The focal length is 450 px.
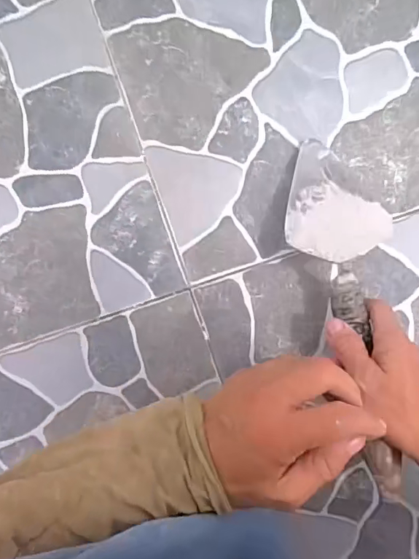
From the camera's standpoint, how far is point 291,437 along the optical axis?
0.889 ft

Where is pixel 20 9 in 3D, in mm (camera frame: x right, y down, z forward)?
(-180, -257, 432)

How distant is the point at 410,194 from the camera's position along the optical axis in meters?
0.449

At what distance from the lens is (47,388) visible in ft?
1.520

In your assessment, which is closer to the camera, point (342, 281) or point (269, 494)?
point (269, 494)

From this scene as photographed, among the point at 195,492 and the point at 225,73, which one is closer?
the point at 195,492

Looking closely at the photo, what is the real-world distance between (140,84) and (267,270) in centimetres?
21.9

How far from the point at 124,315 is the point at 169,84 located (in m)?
0.230

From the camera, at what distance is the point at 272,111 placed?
1.441 ft

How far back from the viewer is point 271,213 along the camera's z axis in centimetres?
45.0

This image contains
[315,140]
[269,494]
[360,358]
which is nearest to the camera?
[269,494]

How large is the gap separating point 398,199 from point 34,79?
14.80 inches

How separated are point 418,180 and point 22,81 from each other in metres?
0.399

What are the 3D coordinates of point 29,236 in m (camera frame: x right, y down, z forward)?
(-0.180, -0.043, 0.450)

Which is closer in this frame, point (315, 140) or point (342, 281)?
point (342, 281)

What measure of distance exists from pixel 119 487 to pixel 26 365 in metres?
0.217

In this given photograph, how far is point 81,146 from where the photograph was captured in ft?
1.449

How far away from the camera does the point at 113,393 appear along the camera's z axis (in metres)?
0.463

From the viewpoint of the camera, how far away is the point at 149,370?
1.515ft

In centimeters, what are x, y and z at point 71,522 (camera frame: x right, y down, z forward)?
(-8.7, 15.4, 28.3)

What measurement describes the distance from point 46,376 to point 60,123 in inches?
9.93

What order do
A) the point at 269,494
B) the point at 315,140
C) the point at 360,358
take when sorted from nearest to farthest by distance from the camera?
the point at 269,494 → the point at 360,358 → the point at 315,140

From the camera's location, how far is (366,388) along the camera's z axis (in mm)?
340
